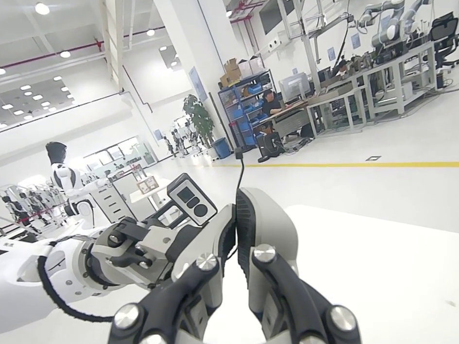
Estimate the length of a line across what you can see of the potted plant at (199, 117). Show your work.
Physical size ≈ 123.0 cm
Opposite edges: (187, 96), (213, 141)
Apparent size = sqrt((213 - 187)^2 + (141 - 96)^2) = 52 px
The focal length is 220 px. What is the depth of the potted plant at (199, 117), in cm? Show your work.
Depth = focal length * physical size / apparent size = 220 * 123.0 / 52 = 520.4 cm
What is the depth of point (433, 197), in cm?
156.4
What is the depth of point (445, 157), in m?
1.928
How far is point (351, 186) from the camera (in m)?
2.132
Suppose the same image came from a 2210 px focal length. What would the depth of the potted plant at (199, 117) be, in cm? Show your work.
Depth = focal length * physical size / apparent size = 2210 * 123.0 / 52 = 5227.5 cm
